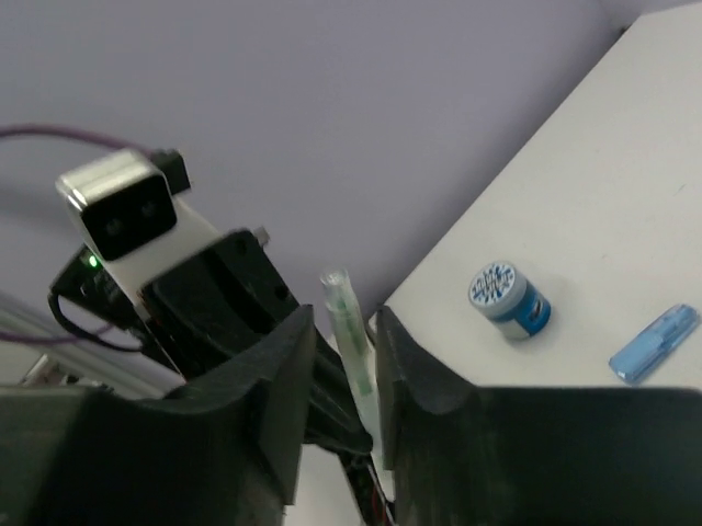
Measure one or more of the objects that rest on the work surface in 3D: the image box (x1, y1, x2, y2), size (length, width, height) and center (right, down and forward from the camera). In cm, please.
- blue jar: [468, 261, 551, 340], [6.0, 5.2, 7.0], [18.1, 4.7, 48.0] cm

